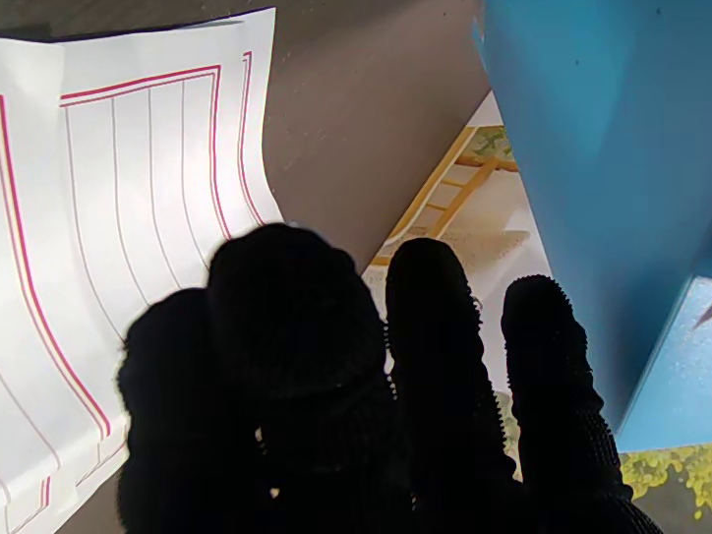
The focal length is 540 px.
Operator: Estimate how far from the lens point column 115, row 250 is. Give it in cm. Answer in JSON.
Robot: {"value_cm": 22.6}
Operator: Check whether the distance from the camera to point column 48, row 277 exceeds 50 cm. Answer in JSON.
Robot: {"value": false}
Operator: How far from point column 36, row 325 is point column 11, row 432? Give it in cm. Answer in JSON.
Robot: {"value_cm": 3.5}
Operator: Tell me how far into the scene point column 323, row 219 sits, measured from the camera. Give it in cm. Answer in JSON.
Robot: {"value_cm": 43.1}
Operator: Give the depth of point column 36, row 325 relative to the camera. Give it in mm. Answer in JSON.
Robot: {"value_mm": 201}
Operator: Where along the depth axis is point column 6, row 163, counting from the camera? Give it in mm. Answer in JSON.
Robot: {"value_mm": 176}
